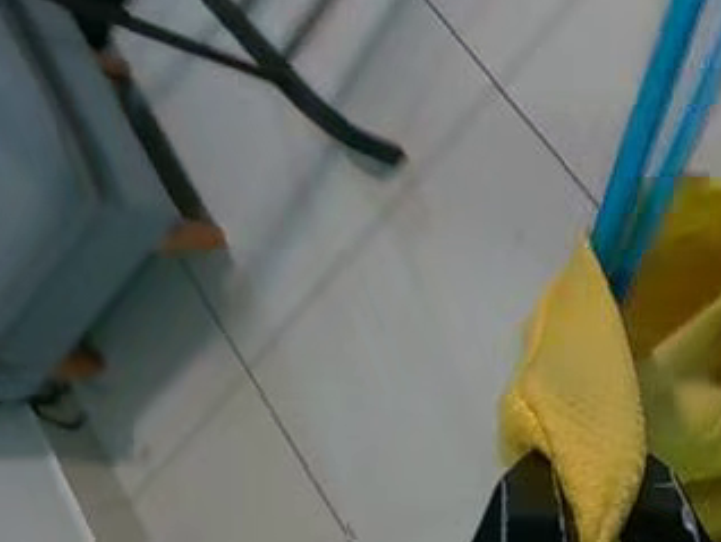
> Let me know the depth of pixel column 552, row 450.
(1) 8 inches
(2) 5 inches
(3) 3 inches
3
> distance camera pixel column 572, row 529
(1) 3 inches
(2) 5 inches
1
> From where this photo was taken, how far away is pixel column 368, row 205?
(1) 28 inches
(2) 18 inches
(3) 45 inches
(4) 70 inches
3
> From where the camera is, is pixel column 574, row 422 the more distant one compared to pixel column 332, row 314?
(1) No
(2) Yes
1
> depth of pixel column 329, row 184
(1) 97 inches
(2) 32 inches
(3) 46 inches
(4) 67 inches
3
> What distance separates pixel column 440, row 123 from the camera?
(1) 27 inches
(2) 43 inches
2
